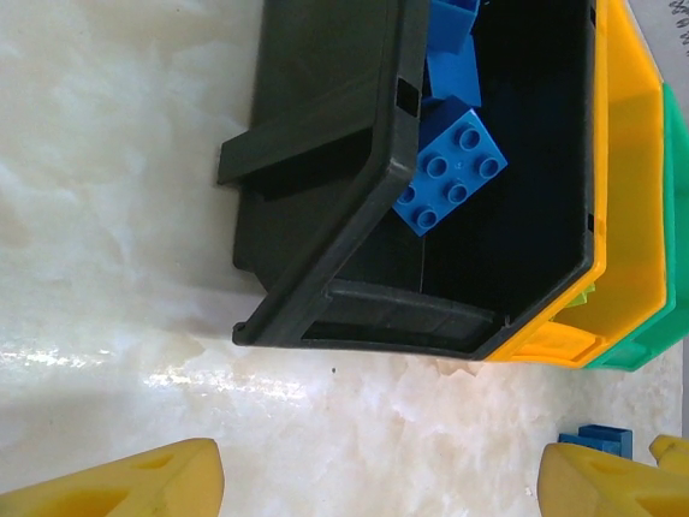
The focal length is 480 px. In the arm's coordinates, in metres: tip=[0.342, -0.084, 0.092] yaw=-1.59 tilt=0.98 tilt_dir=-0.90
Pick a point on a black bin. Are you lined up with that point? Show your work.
Black bin: at (324, 182)
Going straight down, the gripper lands at: (188, 419)
Error right in the image ≈ 0.007 m
Error up in the image ≈ 0.065 m
Image right, in the arm's axes = (cos(yaw), sin(yaw)) = (cos(-1.59), sin(-1.59)) = (-0.019, -1.000)
Image up, in the arm's axes = (-sin(yaw), cos(yaw)) = (1.000, -0.019)
Move = error right × image right + error up × image up = 0.007 × (-0.019, -1.000) + 0.065 × (1.000, -0.019) = (0.065, -0.008) m
Target = tip + move = (0.342, -0.084) + (0.065, -0.008) = (0.407, -0.092) m
Distance to move = √(0.065² + (-0.008)²) = 0.065 m
Lined up (within 0.02 m)? 0.065 ≥ 0.02, so no
